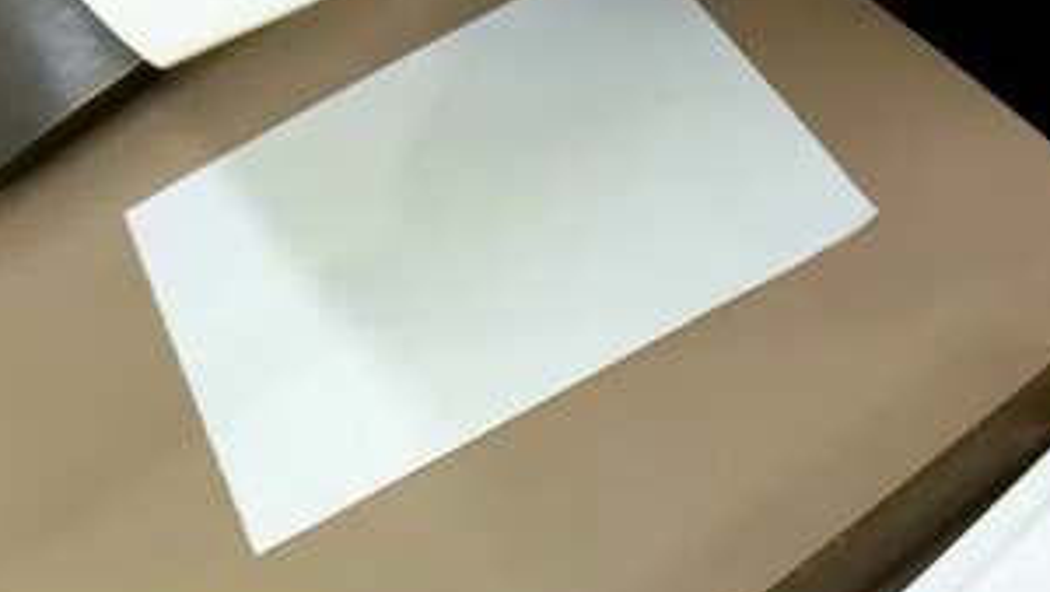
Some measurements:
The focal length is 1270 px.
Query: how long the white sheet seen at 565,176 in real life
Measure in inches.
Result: 11 inches
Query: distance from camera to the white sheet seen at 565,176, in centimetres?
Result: 55 centimetres
